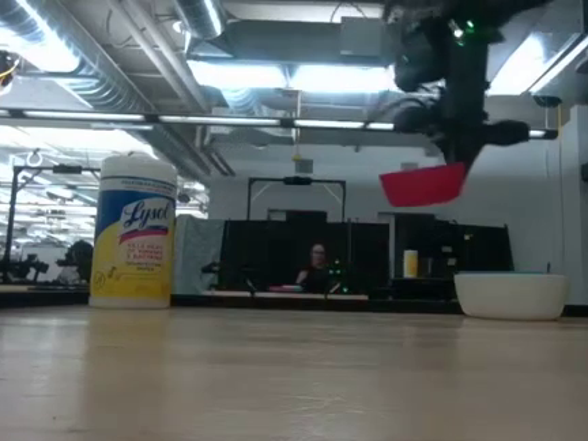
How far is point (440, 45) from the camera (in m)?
0.630
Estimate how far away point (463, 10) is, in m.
0.593
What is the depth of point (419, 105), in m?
0.667
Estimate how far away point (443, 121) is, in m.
0.613
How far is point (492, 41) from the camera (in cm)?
60.5
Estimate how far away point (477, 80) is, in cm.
59.6
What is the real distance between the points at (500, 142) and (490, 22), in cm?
16.7
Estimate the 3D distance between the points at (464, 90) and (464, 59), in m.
0.042
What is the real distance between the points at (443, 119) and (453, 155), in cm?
5.4
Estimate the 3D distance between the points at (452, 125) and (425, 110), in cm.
4.6
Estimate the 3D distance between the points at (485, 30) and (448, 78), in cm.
7.3
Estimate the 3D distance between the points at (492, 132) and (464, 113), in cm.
6.5
